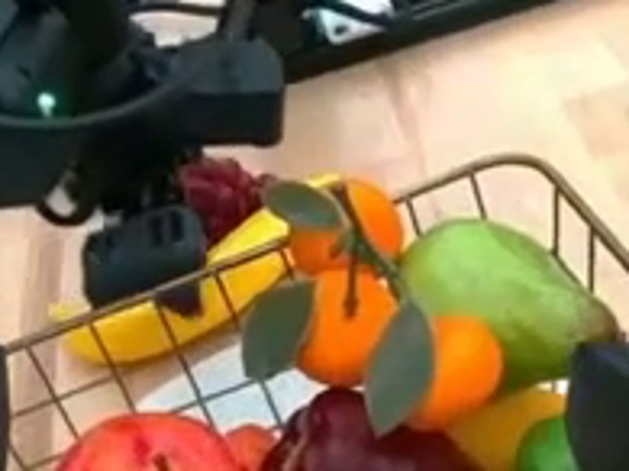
point (117, 440) range from camera: 36.8 cm
point (314, 227) / point (595, 320) distance: 10.4 cm
point (195, 233) depth estimate: 44.4 cm
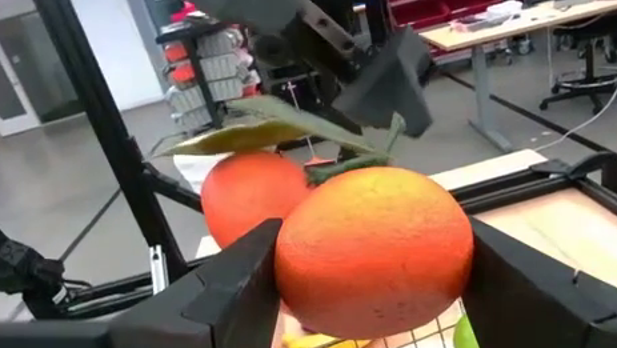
point (161, 230) range from camera: 72.9 cm
point (161, 230) / point (439, 282) distance: 70.2 cm
point (9, 44) depth estimate: 511.2 cm
